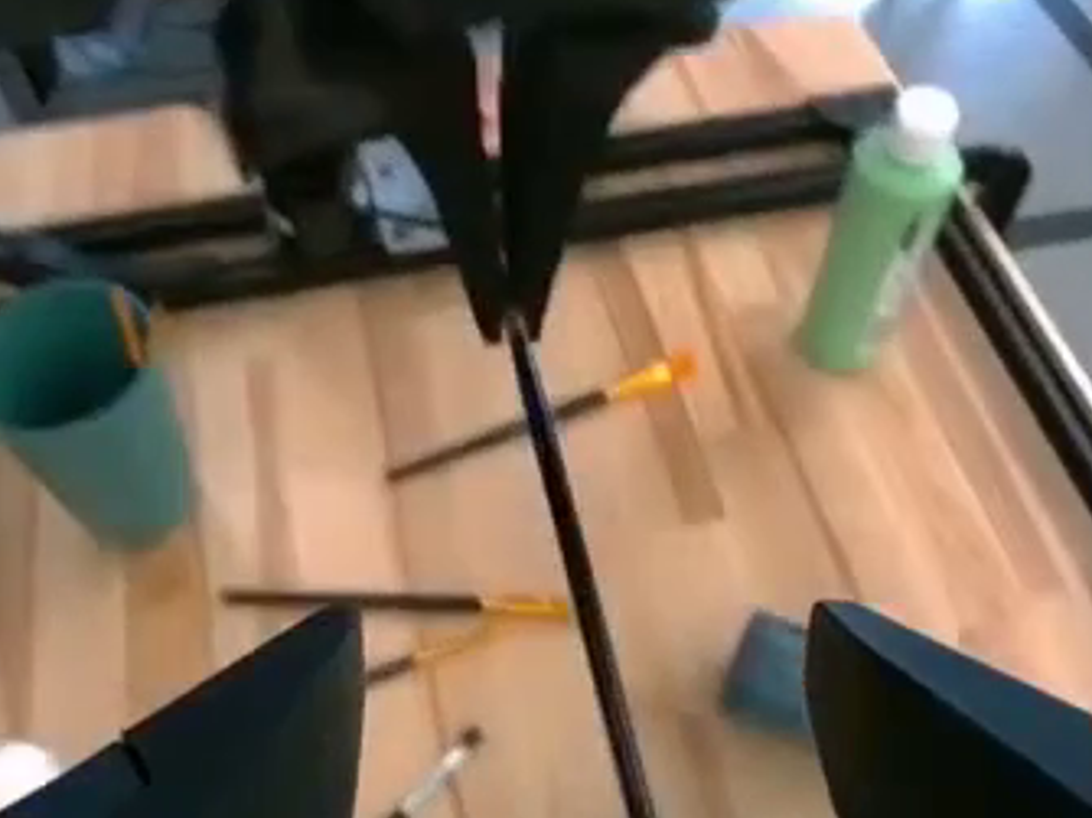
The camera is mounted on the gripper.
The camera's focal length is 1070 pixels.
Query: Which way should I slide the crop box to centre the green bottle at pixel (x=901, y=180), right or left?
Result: right
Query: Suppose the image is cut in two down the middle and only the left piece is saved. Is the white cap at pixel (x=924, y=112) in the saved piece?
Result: no
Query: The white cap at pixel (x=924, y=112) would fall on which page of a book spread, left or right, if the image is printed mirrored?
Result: left
